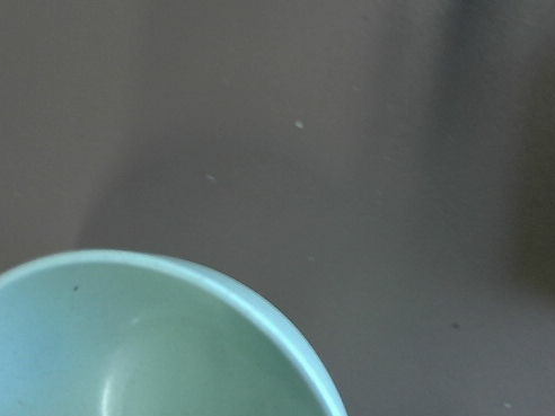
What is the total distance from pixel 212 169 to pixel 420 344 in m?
0.108

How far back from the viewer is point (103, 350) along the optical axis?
0.666 feet

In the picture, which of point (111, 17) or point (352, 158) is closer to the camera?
point (352, 158)

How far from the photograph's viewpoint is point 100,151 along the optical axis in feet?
0.746

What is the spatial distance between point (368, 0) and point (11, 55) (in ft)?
0.518

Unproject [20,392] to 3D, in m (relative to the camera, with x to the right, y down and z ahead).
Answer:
(-0.090, 0.065, 0.192)

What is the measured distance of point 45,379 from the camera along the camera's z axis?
196 mm

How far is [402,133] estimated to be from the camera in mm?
200

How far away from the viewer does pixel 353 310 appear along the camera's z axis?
205mm

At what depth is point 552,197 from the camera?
0.618 ft

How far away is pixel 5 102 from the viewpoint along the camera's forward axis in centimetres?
23.7

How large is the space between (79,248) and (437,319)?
0.498 ft

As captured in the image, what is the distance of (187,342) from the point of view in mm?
204

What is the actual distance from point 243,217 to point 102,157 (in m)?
0.067

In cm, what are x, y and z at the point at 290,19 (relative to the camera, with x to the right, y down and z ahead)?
(0.5, -7.6, 20.8)

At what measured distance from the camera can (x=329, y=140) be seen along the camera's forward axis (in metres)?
0.206

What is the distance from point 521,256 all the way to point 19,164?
8.38 inches

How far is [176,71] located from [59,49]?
2.18 inches

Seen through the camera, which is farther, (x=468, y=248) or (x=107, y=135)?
(x=107, y=135)

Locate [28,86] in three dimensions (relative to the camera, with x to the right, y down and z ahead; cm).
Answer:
(-10.9, -5.4, 23.4)

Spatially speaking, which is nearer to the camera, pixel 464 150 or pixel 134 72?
pixel 464 150
